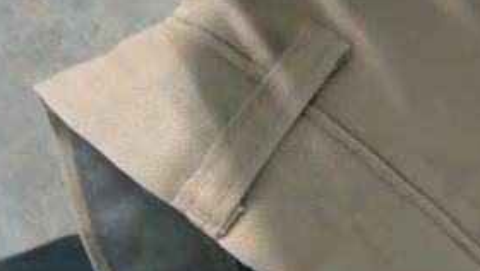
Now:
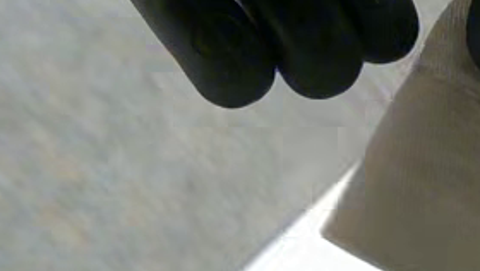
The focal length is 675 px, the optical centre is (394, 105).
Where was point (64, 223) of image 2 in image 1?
[39, 73]
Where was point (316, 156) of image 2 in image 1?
hidden
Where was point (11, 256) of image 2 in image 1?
out of view
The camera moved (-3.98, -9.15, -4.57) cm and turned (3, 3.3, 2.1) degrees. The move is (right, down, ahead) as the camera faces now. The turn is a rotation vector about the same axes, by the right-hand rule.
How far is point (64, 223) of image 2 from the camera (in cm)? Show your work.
Match in image 1: (39, 73)
Lens distortion: small
With the camera's turn undone = (39, 73) rotated by (-3, -3.3, -2.1) degrees = (-12, 122)
Parallax in y = 122 - 223 = -101 px
Pixels from centre = 122 - 105 = 17 px
Depth = (focal length * move down - pixels from centre * move ahead) / parallax = (675 * (-9.15) - 17 * (-4.57)) / (-101) = (-6176.25 - (-77.69)) / (-101) = -6098.56 / (-101) = 60.4 cm
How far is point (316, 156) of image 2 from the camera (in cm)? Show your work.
Match in image 1: hidden, so can't triangulate
Depth: about 68.6 cm
